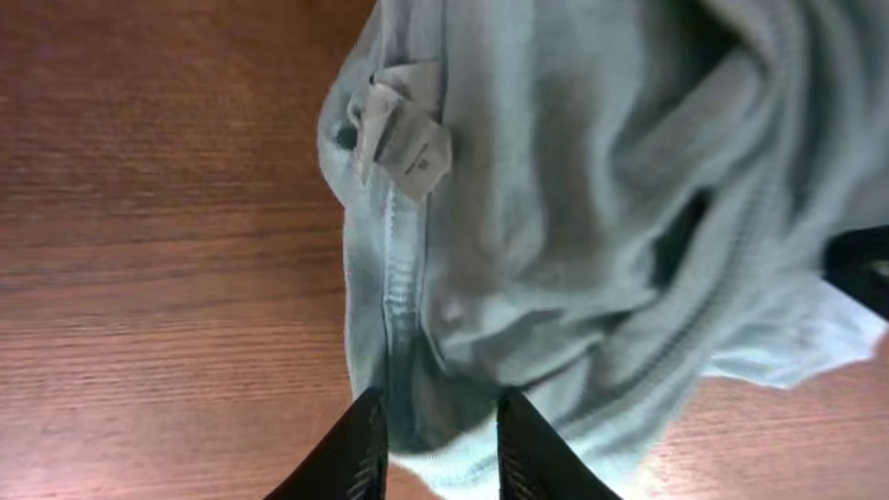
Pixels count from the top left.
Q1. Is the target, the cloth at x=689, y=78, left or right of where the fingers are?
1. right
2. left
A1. 1

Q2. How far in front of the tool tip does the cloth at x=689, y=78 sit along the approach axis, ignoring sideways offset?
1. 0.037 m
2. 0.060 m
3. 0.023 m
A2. 1

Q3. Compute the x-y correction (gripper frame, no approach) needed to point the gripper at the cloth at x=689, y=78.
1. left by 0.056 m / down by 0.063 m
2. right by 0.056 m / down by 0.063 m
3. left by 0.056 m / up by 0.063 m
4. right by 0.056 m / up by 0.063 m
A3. 4

